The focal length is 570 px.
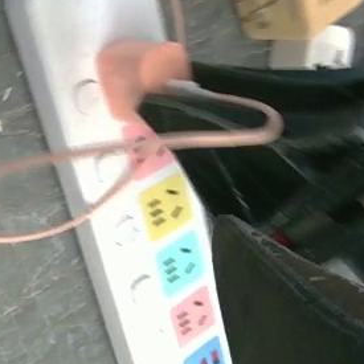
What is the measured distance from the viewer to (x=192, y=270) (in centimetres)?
37.4

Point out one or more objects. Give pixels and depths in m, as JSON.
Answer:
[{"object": "strip", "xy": [82, 11], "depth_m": 0.284}, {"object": "plug", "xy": [139, 74], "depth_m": 0.271}]

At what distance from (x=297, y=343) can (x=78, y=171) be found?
0.717 ft

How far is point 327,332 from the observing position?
0.292ft

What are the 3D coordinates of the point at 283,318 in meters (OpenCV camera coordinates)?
(0.017, 0.023, 0.105)

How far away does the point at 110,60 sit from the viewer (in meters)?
0.289

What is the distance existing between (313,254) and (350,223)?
0.066ft

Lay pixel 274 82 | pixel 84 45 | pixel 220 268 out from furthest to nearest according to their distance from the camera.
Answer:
pixel 84 45, pixel 274 82, pixel 220 268

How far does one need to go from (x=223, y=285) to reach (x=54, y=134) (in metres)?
0.184

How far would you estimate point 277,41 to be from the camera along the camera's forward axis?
0.421 metres

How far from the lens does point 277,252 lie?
0.395 feet

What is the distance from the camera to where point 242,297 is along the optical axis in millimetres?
127

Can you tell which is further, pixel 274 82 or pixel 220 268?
pixel 274 82

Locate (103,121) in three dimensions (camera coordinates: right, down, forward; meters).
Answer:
(-0.043, -0.033, 0.306)

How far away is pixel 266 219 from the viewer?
241 mm

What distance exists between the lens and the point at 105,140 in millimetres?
309

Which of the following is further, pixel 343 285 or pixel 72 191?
pixel 72 191

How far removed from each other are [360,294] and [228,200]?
158mm
